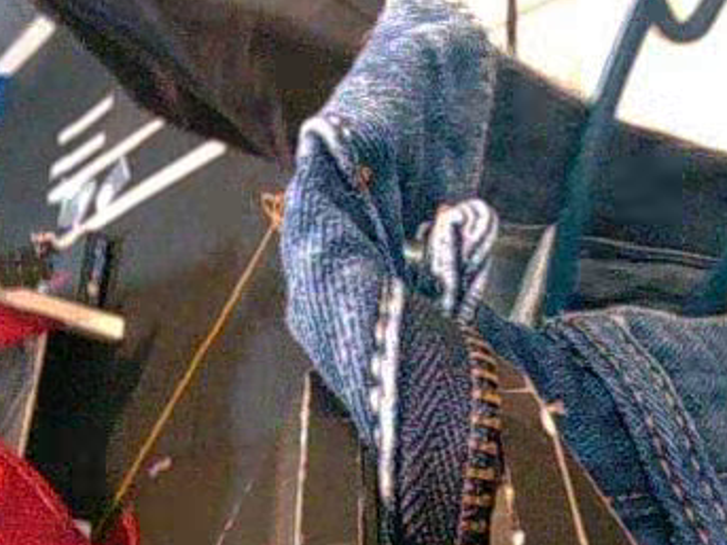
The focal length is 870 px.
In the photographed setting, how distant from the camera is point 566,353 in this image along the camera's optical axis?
12.9cm

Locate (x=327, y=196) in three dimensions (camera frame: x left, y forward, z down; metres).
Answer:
(0.004, 0.095, -0.008)

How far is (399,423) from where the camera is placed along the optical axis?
0.077m

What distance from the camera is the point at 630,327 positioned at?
0.135 metres

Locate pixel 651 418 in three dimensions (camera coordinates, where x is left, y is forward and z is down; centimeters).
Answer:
(-4.1, 12.3, 2.1)

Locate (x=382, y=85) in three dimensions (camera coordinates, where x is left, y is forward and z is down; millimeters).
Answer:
(-2, 107, -23)

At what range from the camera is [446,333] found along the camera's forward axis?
0.262 ft

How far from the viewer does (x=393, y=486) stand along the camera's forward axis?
76 mm

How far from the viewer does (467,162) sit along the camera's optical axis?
118mm

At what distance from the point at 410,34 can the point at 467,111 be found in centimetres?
1.3

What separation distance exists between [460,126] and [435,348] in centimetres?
4.6

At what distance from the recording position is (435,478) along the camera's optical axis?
76mm

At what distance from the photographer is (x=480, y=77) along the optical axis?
0.119 m

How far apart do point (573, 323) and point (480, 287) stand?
3.8 centimetres

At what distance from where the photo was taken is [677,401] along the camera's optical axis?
12.6 cm
